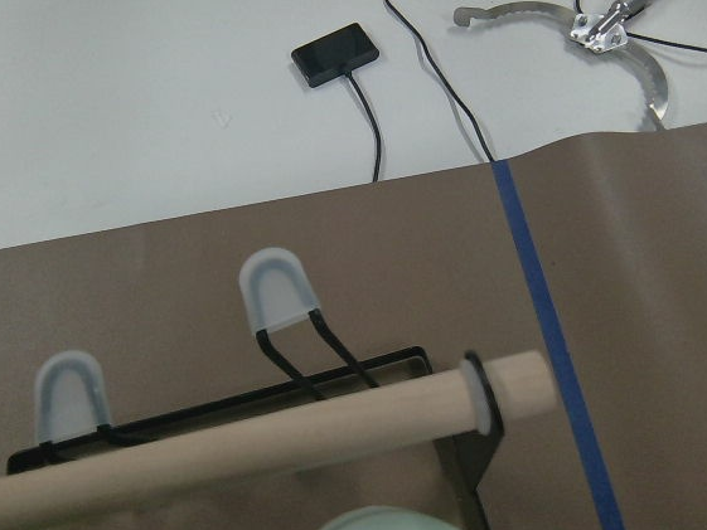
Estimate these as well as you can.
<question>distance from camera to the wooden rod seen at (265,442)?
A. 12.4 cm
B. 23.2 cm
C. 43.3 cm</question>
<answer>A. 12.4 cm</answer>
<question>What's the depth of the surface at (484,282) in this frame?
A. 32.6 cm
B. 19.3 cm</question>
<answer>A. 32.6 cm</answer>
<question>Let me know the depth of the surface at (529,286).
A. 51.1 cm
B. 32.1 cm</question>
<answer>B. 32.1 cm</answer>
